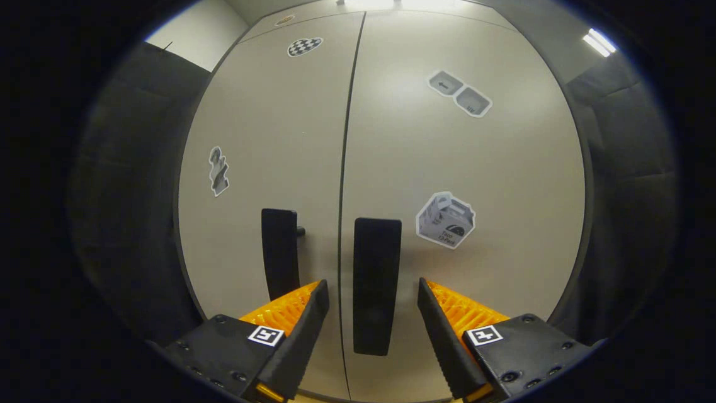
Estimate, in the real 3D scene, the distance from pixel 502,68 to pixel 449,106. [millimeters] ~108 millimeters.
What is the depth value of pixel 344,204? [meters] ~0.172 meters.
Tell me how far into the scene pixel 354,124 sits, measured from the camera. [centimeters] ~16.9 centimeters.
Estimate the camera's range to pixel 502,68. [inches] ~5.3 inches.
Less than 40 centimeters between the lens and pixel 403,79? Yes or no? Yes.
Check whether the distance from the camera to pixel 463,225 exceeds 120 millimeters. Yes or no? Yes.
